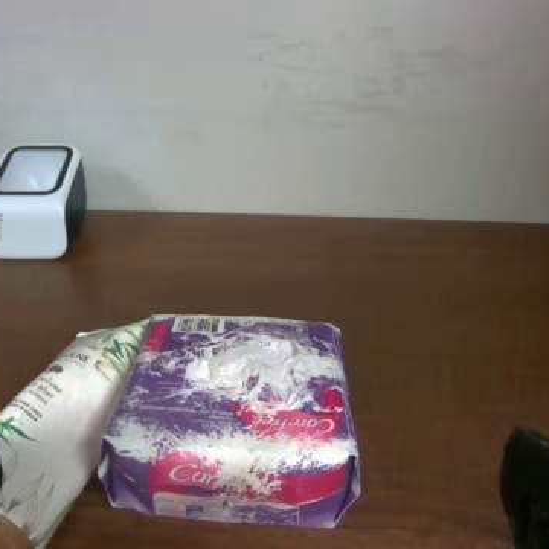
Question: How far does the camera sit from the purple pack (centimetres)?
Answer: Approx. 24 cm

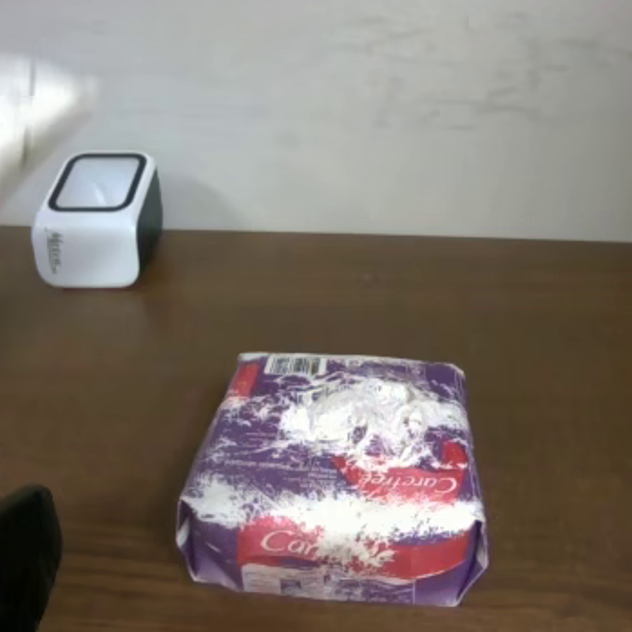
Question: How far does the camera sit from the purple pack (centimetres)?
Answer: Approx. 24 cm

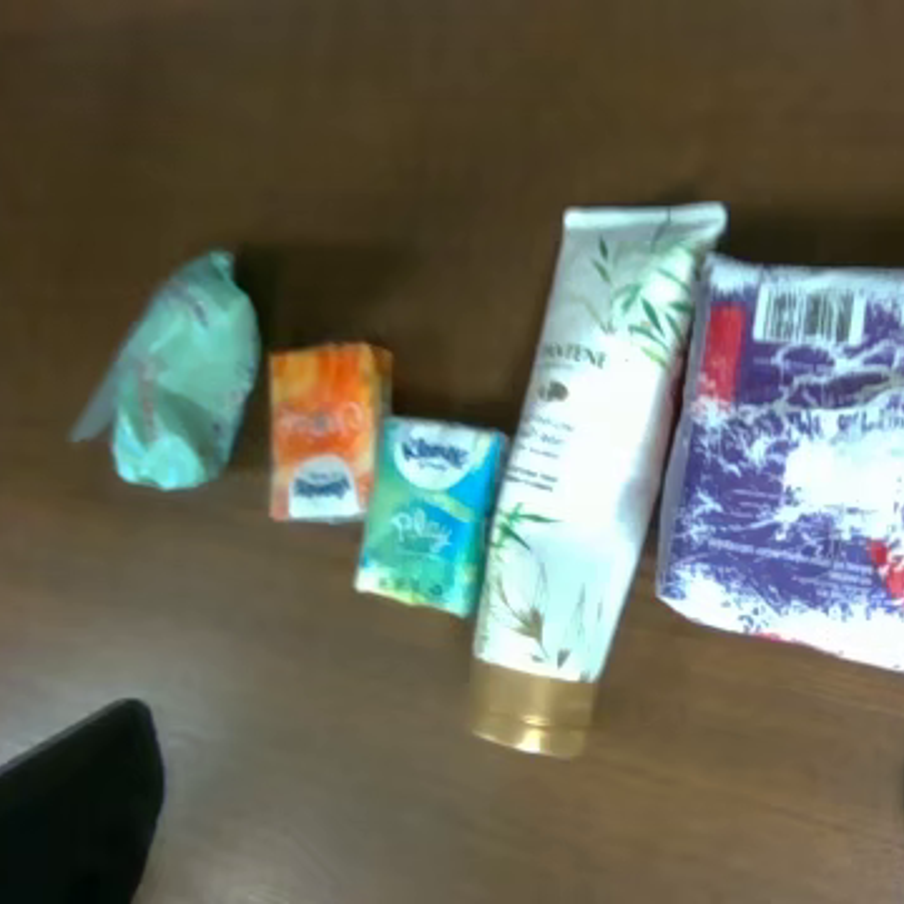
Question: How far does the camera sit from the purple pack (centimetres)?
Answer: Approx. 24 cm

